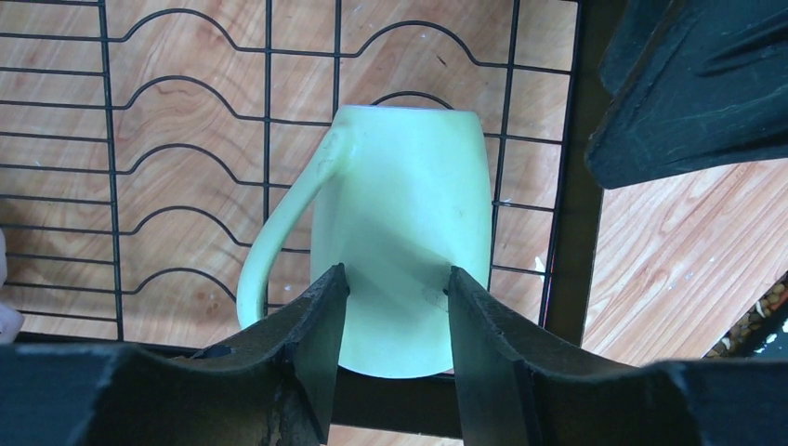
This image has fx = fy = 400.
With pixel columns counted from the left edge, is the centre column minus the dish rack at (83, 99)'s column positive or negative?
positive
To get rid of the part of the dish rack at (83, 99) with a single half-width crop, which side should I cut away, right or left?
left
